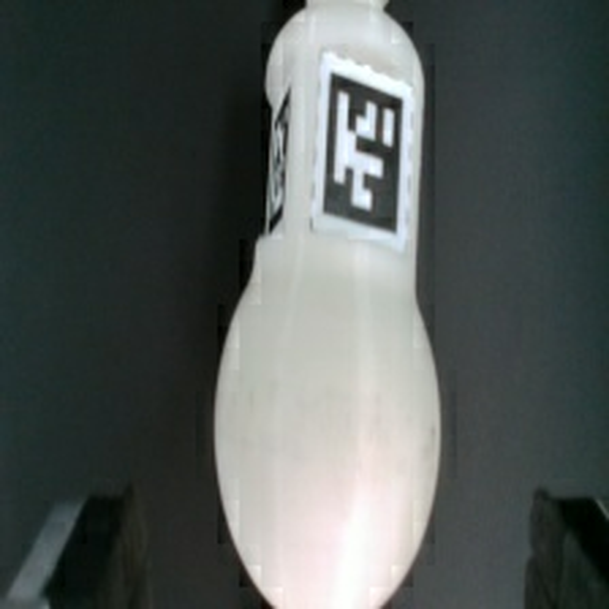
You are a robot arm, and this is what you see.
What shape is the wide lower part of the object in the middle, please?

Rounded, like an egg

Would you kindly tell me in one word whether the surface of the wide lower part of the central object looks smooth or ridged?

Smooth

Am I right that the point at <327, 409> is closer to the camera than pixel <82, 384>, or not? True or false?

true

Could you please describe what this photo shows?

A smooth, whitish object with a narrow neck and a wide, rounded lower part is seen against a dark grey background. Black-and-white square markers are attached to its neck. Blurry dark gripper fingers are visible at the lower left and lower right edges.

